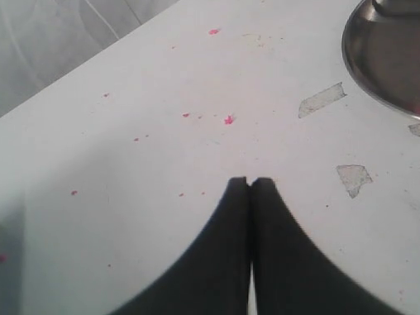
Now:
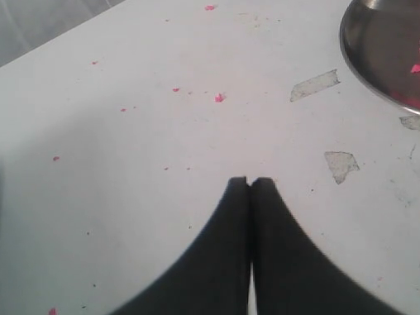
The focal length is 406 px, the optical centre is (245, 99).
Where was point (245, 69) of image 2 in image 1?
[252, 89]
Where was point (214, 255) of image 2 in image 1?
on the gripper
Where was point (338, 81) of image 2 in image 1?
[344, 94]
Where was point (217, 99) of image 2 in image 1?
[226, 121]
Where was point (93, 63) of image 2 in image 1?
[105, 95]
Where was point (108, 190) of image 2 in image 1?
[126, 221]
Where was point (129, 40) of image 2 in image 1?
[138, 71]
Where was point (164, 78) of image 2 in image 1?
[174, 105]
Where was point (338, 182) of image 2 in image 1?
[352, 196]
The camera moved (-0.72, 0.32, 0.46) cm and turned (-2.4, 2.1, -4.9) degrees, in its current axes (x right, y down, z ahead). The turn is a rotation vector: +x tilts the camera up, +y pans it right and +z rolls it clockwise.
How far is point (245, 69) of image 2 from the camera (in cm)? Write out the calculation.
In image 1: (252, 89)
Lens distortion: small
Corrected for the turn = (252, 89) rotated by (2.4, -2.1, 4.9) degrees = (239, 72)
Shift in x = 239 - 245 = -6 px, too small to triangulate
Estimated depth: about 42.6 cm
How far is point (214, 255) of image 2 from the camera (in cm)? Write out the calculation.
In image 1: it moves with the camera, so can't triangulate
Estimated depth: about 7.7 cm
